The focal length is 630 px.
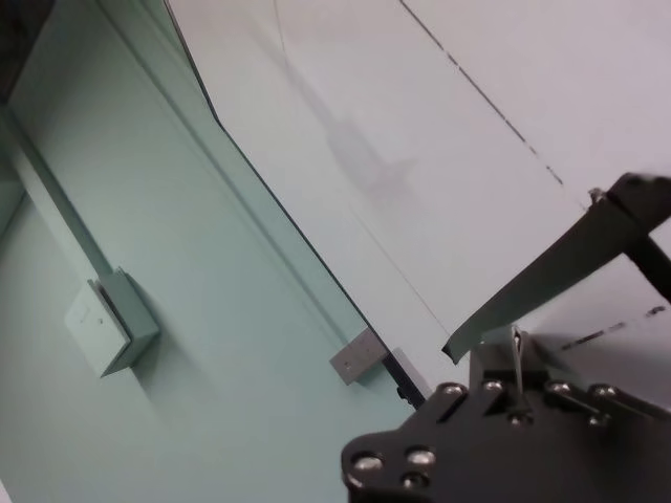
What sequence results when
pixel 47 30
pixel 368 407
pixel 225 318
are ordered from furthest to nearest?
pixel 47 30
pixel 225 318
pixel 368 407

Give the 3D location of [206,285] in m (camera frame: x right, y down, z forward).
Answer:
(-0.379, 0.069, 1.733)

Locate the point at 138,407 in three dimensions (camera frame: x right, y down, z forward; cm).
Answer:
(-62.1, 44.3, 192.7)

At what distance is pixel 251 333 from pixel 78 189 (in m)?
0.771

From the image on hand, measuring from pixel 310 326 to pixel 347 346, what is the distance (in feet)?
0.382

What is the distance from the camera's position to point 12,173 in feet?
6.965

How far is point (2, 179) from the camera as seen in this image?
2.139 meters

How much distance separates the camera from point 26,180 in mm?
2079

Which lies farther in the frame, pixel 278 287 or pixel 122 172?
pixel 122 172

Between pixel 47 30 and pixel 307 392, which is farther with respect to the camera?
pixel 47 30

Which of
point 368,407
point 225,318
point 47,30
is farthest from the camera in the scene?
point 47,30

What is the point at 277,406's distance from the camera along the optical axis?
1.645 meters

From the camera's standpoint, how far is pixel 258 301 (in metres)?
1.645

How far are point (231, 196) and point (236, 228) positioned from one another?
0.086 m

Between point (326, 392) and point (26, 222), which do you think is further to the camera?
point (26, 222)

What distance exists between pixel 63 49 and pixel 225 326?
0.991 m

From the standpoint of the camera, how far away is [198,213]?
5.647 ft

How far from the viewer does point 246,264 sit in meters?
1.654

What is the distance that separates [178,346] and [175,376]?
9.3cm

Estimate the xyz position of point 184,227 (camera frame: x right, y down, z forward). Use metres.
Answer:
(-0.444, -0.089, 1.755)

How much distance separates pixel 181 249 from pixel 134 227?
194 millimetres

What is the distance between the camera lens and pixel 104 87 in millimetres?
1853

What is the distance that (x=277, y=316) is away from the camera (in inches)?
63.81
